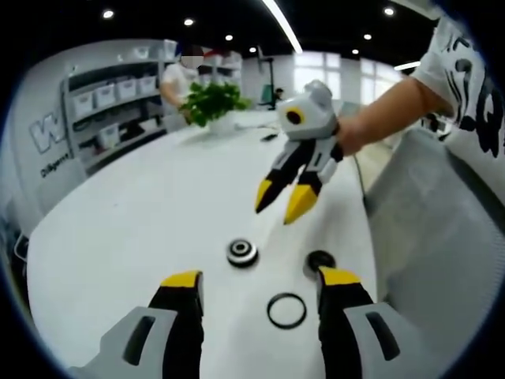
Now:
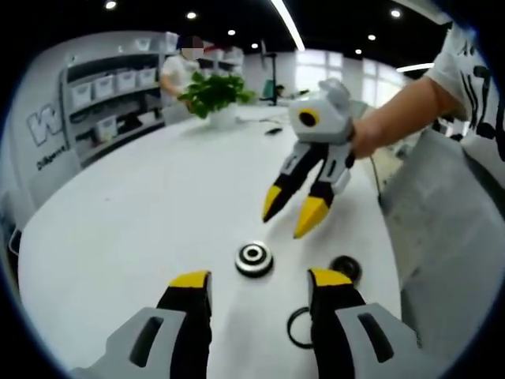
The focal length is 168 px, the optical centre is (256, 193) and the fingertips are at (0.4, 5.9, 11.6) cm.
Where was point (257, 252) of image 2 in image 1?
[244, 246]
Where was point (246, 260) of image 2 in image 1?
[235, 253]
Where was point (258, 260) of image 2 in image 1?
[245, 252]
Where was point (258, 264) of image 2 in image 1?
[245, 255]
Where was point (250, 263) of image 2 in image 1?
[239, 255]
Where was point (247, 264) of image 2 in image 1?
[236, 256]
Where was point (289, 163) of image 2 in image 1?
[280, 159]
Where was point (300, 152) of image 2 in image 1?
[290, 150]
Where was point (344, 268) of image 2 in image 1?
[319, 261]
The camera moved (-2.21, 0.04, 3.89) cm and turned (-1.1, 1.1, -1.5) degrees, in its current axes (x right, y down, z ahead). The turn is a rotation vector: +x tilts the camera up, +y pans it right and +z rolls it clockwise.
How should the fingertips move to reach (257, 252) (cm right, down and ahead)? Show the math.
In image 1: (244, 246)
Lens distortion: small
Without the rotation = (244, 246) rotated by (1.1, -1.1, 1.5) degrees = (239, 242)
Disparity in x = 239 − 257 = -18 px
Pixels from centre = 239 − 256 = -17 px
Depth = (focal length × move right − pixels from centre × move ahead) ÷ disparity = (168 × (-2.21) − (-17) × 3.89) ÷ (-18) = (-371.28 − (-66.13)) ÷ (-18) = -305.15 ÷ (-18) = 17.0 cm
Right of the camera ≈ 0.2 cm
Down from the camera ≈ 6.2 cm
From the fingertips = (right, down, depth) − fingertips = (0.2, 6.2, 17.0) − (0.4, 5.9, 11.6) = (-0.2, 0.3, 5.4) cm
Between the fingers? no
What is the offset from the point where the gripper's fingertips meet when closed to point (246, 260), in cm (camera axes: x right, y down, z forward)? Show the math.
In image 1: (235, 253)
Lens distortion: small
Without the rotation = (235, 253) rotated by (1.1, -1.1, 1.5) degrees = (230, 249)
Disparity in x = 230 − 246 = -16 px
Pixels from centre = 230 − 256 = -26 px
Depth = (focal length × move right − pixels from centre × move ahead) ÷ disparity = (168 × (-2.21) − (-26) × 3.89) ÷ (-16) = (-371.28 − (-101.14)) ÷ (-16) = -270.14 ÷ (-16) = 16.9 cm
Right of the camera ≈ -1.0 cm
Down from the camera ≈ 7.2 cm
From the fingertips = (right, down, depth) − fingertips = (-1.0, 7.2, 16.9) − (0.4, 5.9, 11.6) = (-1.4, 1.3, 5.3) cm
Between the fingers? no
